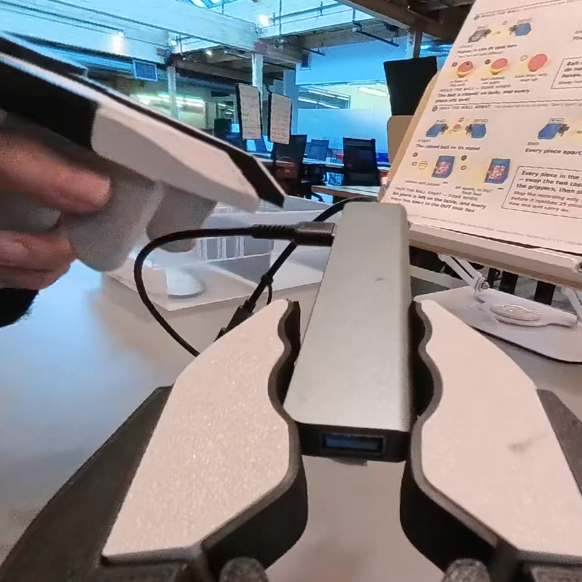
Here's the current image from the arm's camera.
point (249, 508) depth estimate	67 millimetres
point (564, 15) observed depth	449 millimetres
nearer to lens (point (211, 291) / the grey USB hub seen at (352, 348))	the grey USB hub seen at (352, 348)
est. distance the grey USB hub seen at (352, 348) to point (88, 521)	62 millimetres
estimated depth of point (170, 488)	72 millimetres
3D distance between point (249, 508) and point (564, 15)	581 millimetres
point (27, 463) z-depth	255 millimetres
